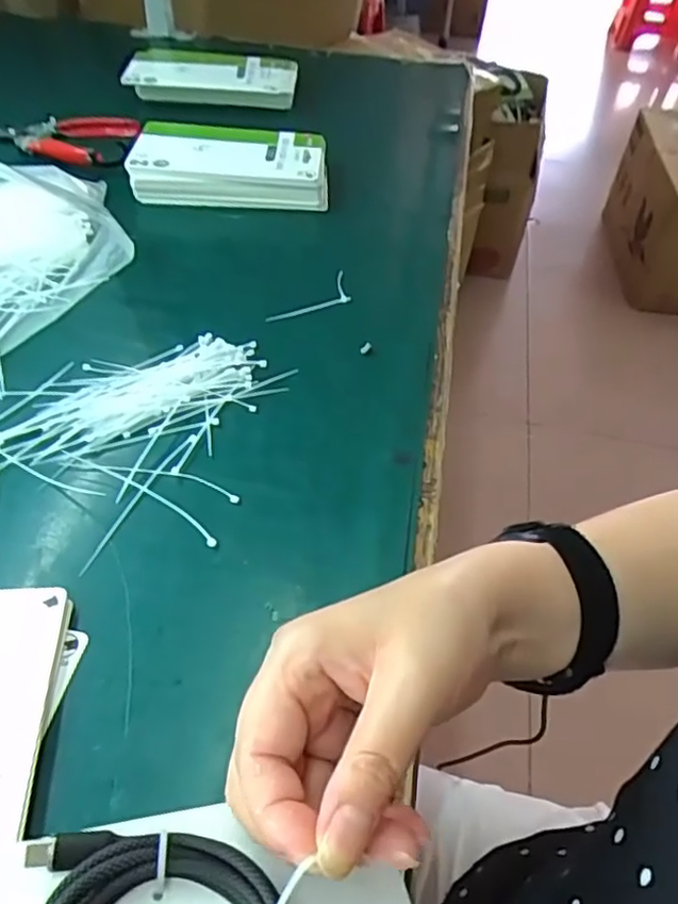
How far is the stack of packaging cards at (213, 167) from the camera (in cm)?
65.4
